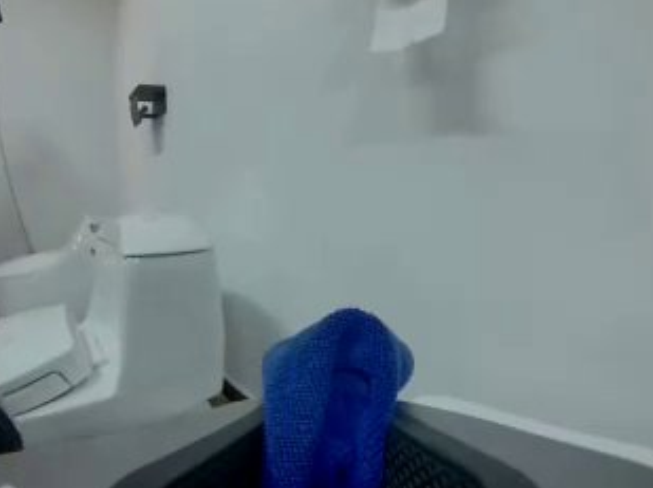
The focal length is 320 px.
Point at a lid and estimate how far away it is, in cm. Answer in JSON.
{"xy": [144, 233], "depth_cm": 51.6}
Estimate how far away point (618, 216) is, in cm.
27.2
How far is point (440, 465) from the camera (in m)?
0.07
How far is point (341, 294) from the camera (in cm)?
57.9
